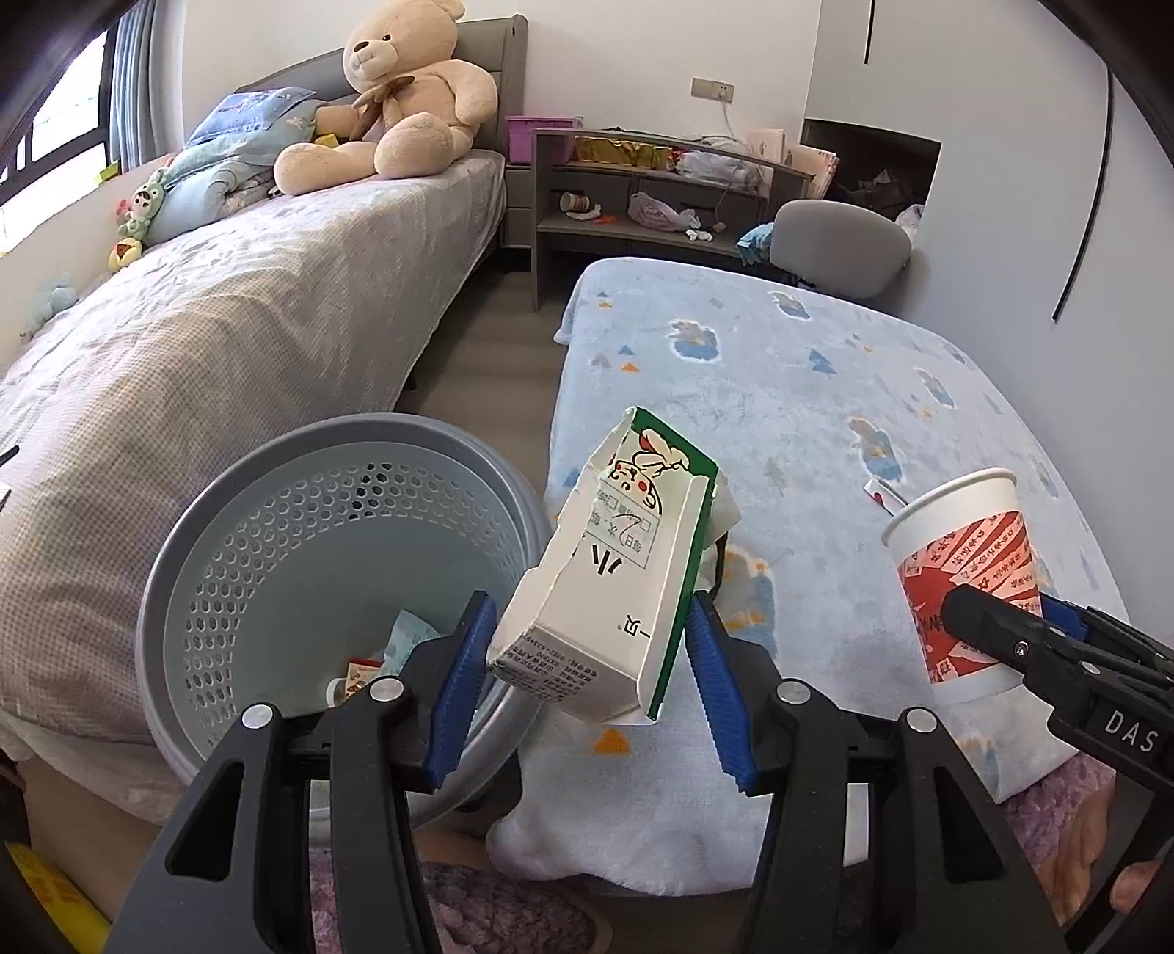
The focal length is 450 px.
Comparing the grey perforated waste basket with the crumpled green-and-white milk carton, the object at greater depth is the grey perforated waste basket.
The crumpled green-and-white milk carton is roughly 3.9 cm across.
